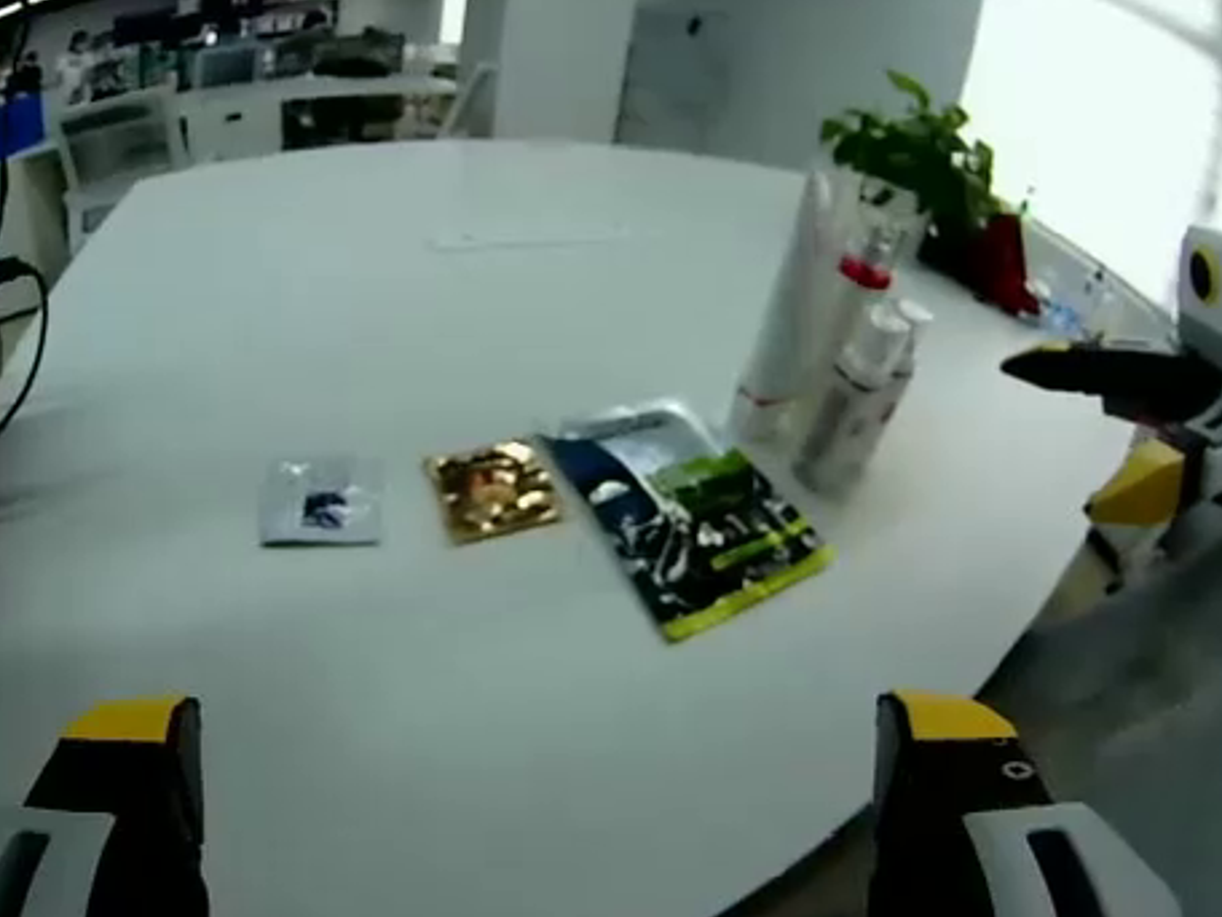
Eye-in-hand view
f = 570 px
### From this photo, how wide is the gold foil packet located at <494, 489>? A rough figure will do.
Approximately 63 mm.

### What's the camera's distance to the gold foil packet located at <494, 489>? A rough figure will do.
Approximately 310 mm.

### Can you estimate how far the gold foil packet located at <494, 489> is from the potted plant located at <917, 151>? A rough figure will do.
Approximately 997 mm.

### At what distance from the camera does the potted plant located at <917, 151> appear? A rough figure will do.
Approximately 753 mm.

